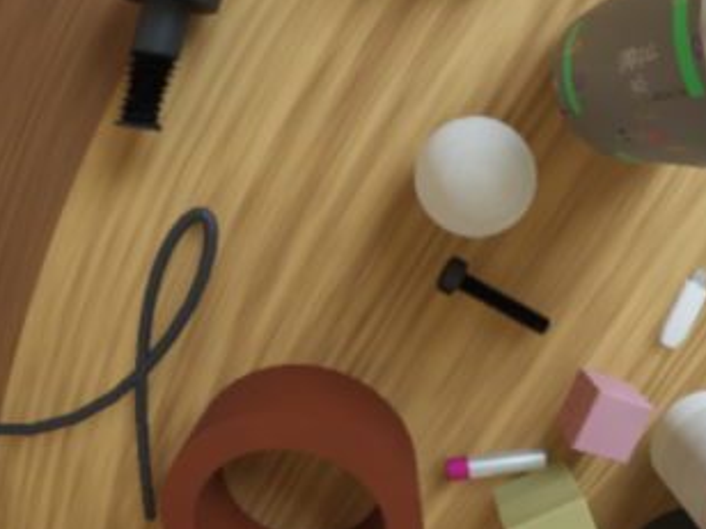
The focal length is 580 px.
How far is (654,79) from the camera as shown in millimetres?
127

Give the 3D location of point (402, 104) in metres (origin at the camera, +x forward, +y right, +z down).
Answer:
(0.219, 0.018, -0.062)

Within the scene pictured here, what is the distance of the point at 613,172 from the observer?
219 millimetres

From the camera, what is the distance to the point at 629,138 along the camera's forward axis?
16.7 centimetres

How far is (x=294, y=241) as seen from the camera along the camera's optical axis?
232mm

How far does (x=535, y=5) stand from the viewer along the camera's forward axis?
20.9 centimetres

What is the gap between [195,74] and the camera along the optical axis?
0.22m

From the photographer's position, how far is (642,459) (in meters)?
0.24

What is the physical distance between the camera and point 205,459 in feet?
0.65

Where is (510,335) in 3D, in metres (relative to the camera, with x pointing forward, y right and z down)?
(0.234, 0.065, 0.029)
